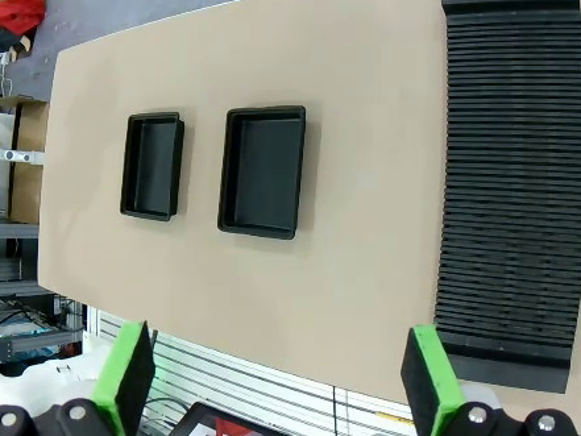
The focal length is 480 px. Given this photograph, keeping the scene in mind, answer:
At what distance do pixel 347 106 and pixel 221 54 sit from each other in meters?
0.260

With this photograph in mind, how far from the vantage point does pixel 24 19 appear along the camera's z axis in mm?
2558

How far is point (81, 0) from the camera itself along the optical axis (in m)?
2.460

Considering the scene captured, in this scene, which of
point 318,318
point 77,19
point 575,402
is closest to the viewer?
point 575,402

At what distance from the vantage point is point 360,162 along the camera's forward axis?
63.7cm

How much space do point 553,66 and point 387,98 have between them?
0.228 m

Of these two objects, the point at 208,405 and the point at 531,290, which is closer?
the point at 531,290

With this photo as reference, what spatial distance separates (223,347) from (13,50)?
10.342 ft

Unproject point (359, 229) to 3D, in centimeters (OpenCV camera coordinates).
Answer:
(9.3, 1.6, 63.7)

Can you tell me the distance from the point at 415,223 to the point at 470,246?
0.279 ft

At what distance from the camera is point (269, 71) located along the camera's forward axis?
0.715 meters

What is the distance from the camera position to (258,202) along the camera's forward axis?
0.721 m

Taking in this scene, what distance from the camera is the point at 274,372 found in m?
0.864

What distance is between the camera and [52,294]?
2377 millimetres

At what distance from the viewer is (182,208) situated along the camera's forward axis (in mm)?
806

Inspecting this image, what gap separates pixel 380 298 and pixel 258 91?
368mm

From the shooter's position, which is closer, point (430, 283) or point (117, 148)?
point (430, 283)

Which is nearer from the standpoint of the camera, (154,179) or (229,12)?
(229,12)

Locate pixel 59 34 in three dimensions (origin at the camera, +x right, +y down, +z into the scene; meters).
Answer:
(-1.448, -1.151, 2.565)

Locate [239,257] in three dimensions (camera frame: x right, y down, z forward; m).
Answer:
(-0.081, 0.063, 0.740)

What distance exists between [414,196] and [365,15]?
0.891ft

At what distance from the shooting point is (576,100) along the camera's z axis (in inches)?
18.37

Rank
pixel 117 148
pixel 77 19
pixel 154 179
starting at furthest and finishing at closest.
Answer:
pixel 77 19, pixel 117 148, pixel 154 179
